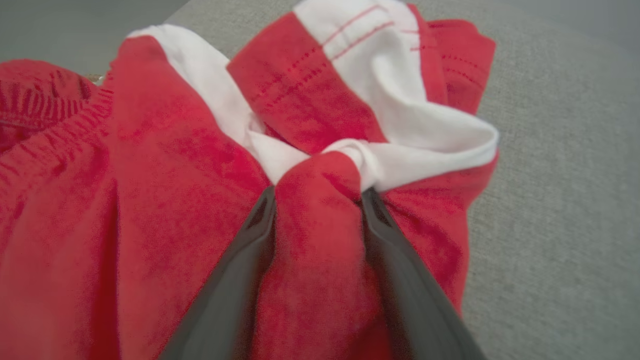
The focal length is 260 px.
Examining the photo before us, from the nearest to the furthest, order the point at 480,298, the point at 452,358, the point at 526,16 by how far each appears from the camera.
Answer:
1. the point at 452,358
2. the point at 480,298
3. the point at 526,16

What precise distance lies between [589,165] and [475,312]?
7.7cm

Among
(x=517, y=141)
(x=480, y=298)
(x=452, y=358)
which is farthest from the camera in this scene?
(x=517, y=141)

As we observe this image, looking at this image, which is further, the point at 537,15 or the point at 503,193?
the point at 537,15

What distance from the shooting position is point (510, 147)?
3.92 inches

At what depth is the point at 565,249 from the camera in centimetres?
8.5

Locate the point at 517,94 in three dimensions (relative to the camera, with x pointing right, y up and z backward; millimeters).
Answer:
(88, 38, -110)

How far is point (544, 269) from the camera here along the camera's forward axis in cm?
8.3

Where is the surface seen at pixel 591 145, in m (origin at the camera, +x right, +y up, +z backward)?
(0.113, 0.014, -0.099)

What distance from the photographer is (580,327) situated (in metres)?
0.076

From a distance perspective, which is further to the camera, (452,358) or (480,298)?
(480,298)

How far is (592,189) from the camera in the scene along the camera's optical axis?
0.092m

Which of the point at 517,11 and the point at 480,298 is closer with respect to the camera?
the point at 480,298

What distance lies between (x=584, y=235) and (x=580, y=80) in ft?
0.258

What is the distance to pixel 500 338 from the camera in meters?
0.076

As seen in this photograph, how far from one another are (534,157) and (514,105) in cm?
2.6

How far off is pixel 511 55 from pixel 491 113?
40 mm

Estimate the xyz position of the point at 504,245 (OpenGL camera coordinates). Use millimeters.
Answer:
(63, -23, -86)

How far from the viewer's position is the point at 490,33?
0.126 meters

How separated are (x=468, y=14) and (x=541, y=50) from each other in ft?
0.136

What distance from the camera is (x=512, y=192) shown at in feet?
0.303

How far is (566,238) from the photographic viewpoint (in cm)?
8.6
